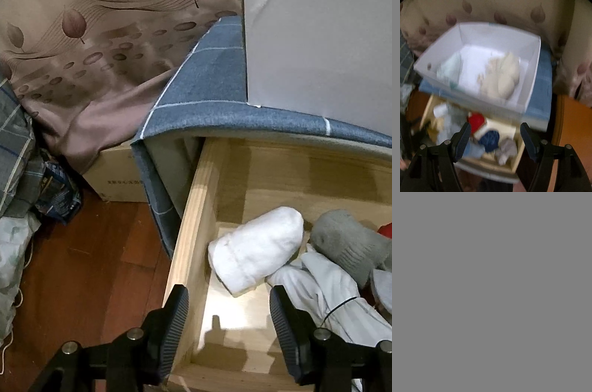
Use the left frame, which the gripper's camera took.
the white roll @ <256, 249> observed depth (m)	0.19
the open wooden drawer @ <195, 210> camera range (m)	0.19
far object the wooden floor @ <90, 288> vs the spot at pixel <160, 375>	wooden floor @ <90, 288>
front-most of the white box @ <362, 54>, the cardboard box @ <116, 180>	white box
the spot at pixel <154, 133> depth from viewpoint (m)	0.16
